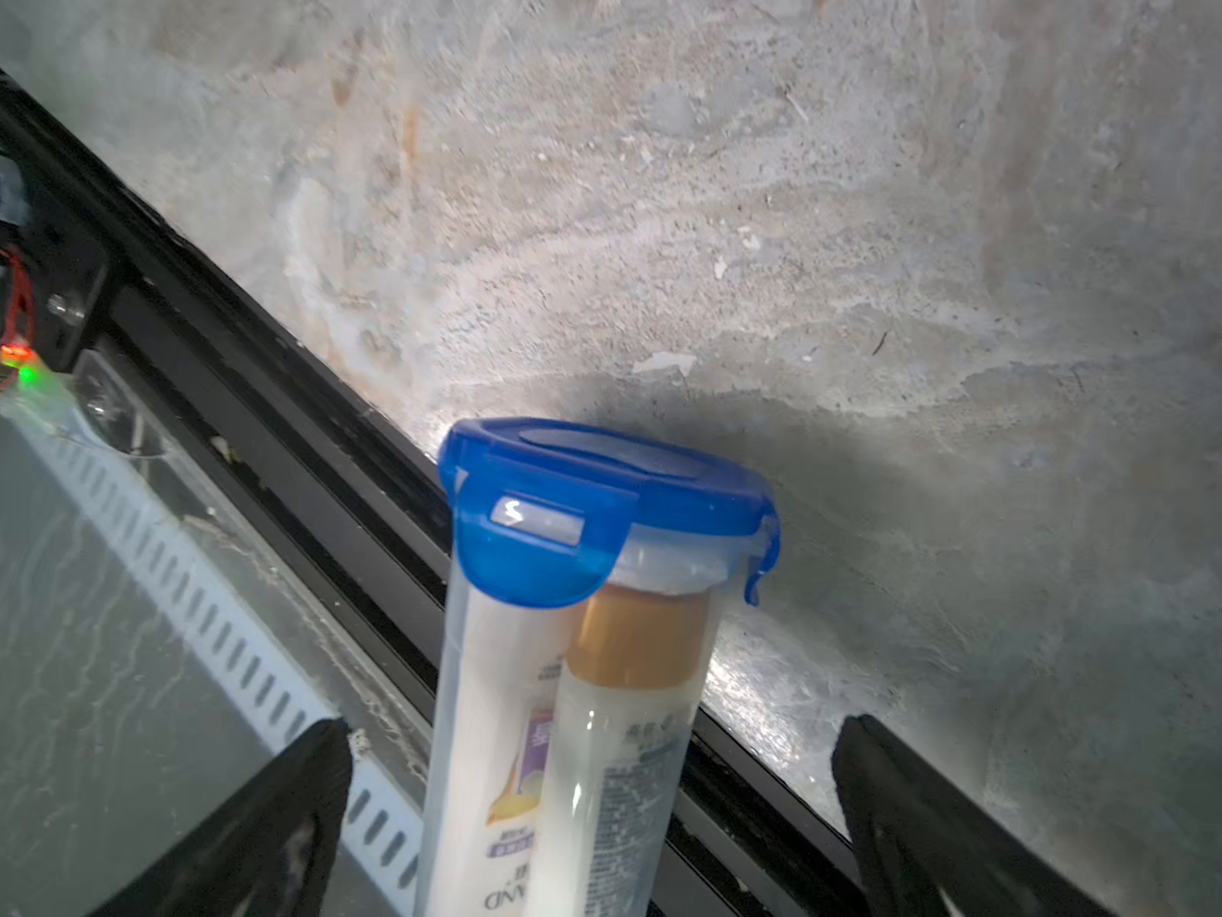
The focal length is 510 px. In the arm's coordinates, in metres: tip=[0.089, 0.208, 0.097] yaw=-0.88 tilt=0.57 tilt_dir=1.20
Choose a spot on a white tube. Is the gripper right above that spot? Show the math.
White tube: pixel (495, 715)
Going straight down, the gripper lands at: (610, 705)
Offset right in the image ≈ -0.025 m
Offset up in the image ≈ -0.004 m
Image right, in the arm's axes = (cos(yaw), sin(yaw)) = (cos(-0.88), sin(-0.88)) = (0.637, -0.771)
Image up, in the arm's axes = (-sin(yaw), cos(yaw)) = (0.771, 0.637)
Move = offset right · image right + offset up · image up = -0.025 · (0.637, -0.771) + (-0.004) · (0.771, 0.637) = (-0.019, 0.017) m
New position = tip + move = (0.089, 0.208) + (-0.019, 0.017) = (0.070, 0.225) m
Distance to move = √((-0.019)² + 0.017²) = 0.025 m
Lined up (within 0.02 m)? 0.025 ≥ 0.02, so no
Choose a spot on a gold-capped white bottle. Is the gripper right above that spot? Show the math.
Gold-capped white bottle: pixel (636, 643)
Going straight down, the gripper lands at: (610, 705)
Offset right in the image ≈ 0.006 m
Offset up in the image ≈ 0.013 m
Image right, in the arm's axes = (cos(yaw), sin(yaw)) = (cos(-0.88), sin(-0.88)) = (0.637, -0.771)
Image up, in the arm's axes = (-sin(yaw), cos(yaw)) = (0.771, 0.637)
Move = offset right · image right + offset up · image up = 0.006 · (0.637, -0.771) + 0.013 · (0.771, 0.637) = (0.014, 0.004) m
New position = tip + move = (0.089, 0.208) + (0.014, 0.004) = (0.103, 0.212) m
Distance to move = √(0.014² + 0.004²) = 0.015 m
Lined up (within 0.02 m)? 0.015 < 0.02, so yes
